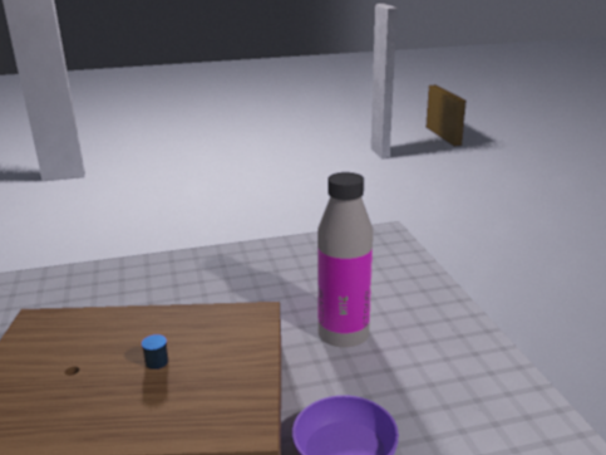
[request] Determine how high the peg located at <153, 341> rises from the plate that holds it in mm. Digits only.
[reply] 18
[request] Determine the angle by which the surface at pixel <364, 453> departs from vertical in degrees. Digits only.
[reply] 90
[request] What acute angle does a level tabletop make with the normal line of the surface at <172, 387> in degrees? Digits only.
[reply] 90
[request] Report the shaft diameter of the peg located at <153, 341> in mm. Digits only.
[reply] 17
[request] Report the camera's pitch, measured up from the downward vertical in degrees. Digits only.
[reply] 64
